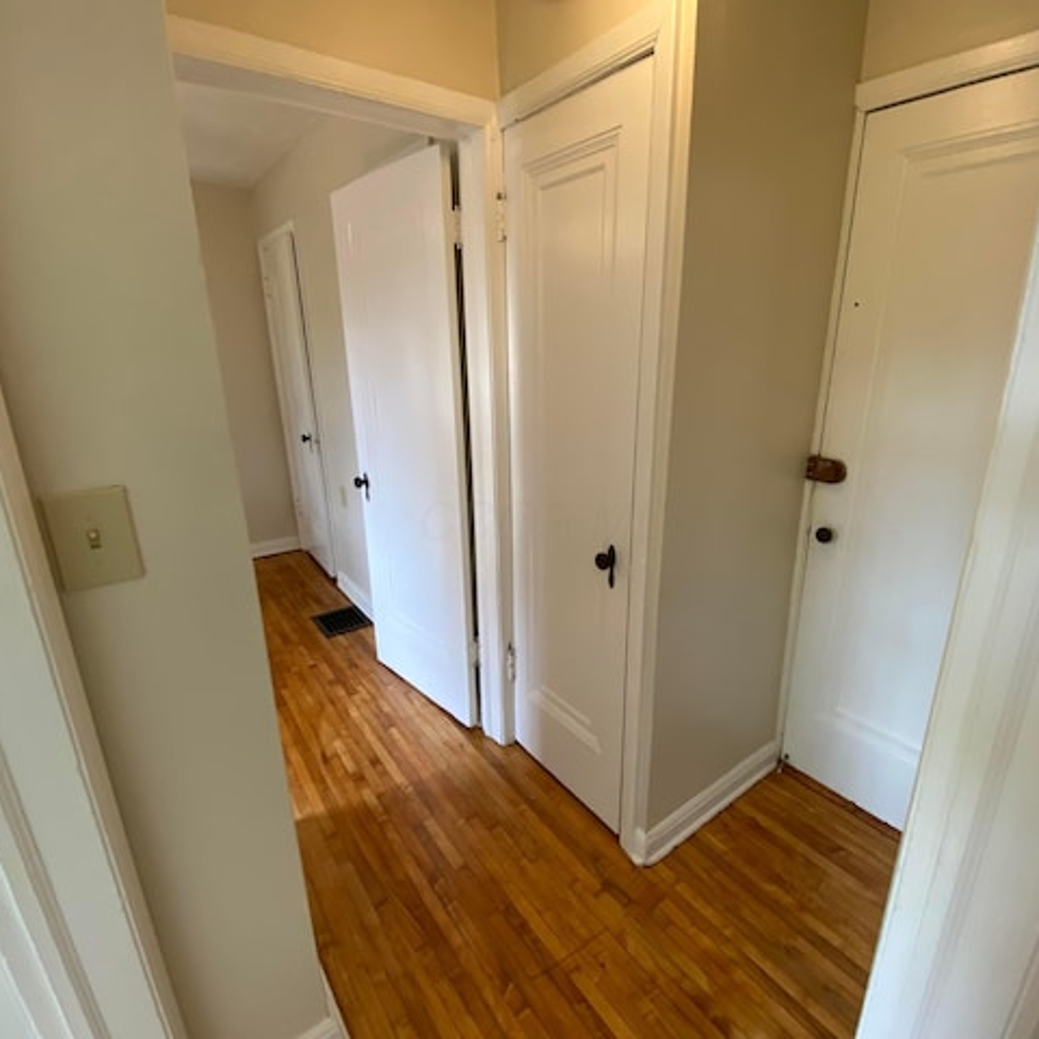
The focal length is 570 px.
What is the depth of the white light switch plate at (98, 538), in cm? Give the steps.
Endpoints: (80, 489), (102, 587)
Actual size ~ 13.1 cm
Size in pixels = sqrt((102 - 80)**2 + (587 - 489)**2) = 100 px
Distance from the camera = focal length * actual size / size in pixels = 570 * 13.1 / 100 = 74.7 cm
